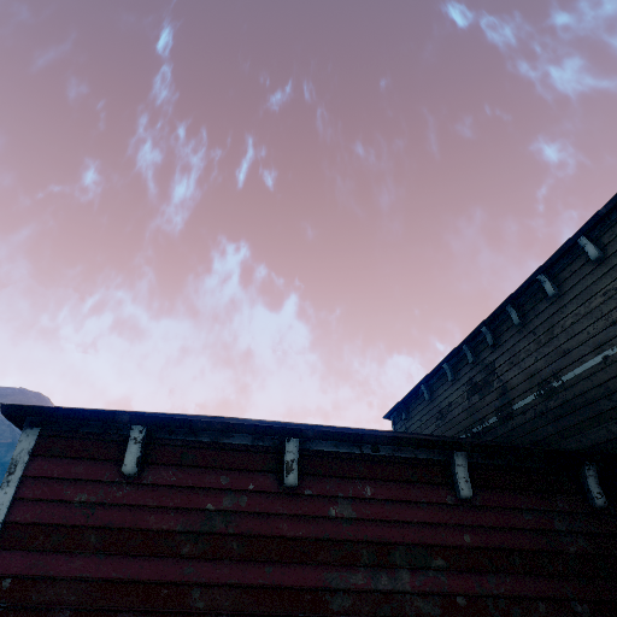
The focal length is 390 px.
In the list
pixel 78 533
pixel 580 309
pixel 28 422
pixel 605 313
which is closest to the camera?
pixel 78 533

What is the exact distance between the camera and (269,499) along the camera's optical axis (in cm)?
434

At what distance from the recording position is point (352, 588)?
13.3 ft

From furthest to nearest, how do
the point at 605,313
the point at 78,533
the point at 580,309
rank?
the point at 580,309 → the point at 605,313 → the point at 78,533

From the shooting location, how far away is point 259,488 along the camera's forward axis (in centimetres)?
438

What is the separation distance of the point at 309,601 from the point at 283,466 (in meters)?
1.26

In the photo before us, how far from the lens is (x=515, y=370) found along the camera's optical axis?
9.17 metres

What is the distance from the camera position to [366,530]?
14.4ft

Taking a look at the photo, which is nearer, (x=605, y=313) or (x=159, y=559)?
(x=159, y=559)

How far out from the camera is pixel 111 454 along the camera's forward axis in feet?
13.8

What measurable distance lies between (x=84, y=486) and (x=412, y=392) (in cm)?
1108

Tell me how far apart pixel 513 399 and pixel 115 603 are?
850cm

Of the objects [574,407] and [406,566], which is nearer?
[406,566]

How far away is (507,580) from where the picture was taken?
4.46 metres

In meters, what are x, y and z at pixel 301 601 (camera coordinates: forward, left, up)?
(3.90, 0.09, -2.89)

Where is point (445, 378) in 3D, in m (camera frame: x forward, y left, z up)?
(11.94, -4.01, -2.09)

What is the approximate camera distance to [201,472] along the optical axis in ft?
14.2

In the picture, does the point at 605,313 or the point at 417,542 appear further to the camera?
the point at 605,313

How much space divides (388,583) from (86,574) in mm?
3013

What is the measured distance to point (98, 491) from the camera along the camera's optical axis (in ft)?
13.1

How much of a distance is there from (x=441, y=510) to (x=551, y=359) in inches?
197

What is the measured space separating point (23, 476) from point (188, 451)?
170 centimetres

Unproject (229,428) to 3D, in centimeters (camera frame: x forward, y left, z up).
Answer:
(445, 93, -139)
